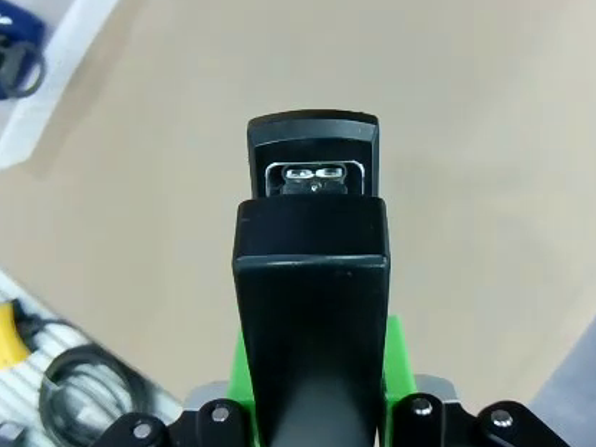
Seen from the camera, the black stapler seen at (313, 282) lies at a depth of 93 millimetres.
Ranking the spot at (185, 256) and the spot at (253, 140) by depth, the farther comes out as the spot at (185, 256).
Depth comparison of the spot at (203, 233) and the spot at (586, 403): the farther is the spot at (586, 403).
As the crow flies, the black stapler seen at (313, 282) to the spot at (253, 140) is 38 millimetres.
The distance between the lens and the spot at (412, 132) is 399 millimetres.
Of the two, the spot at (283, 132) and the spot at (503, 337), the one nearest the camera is the spot at (283, 132).
